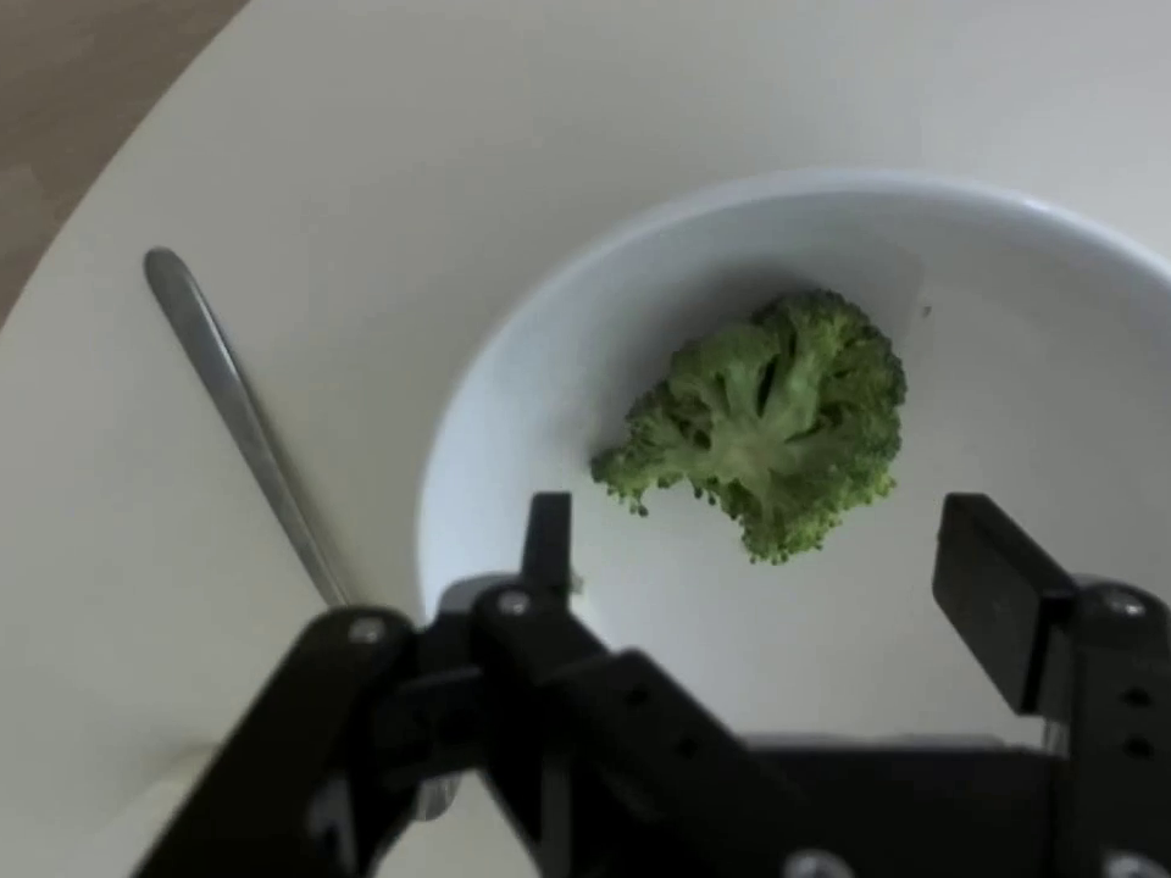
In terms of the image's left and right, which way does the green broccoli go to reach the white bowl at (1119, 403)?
right
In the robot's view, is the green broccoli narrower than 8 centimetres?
Yes.
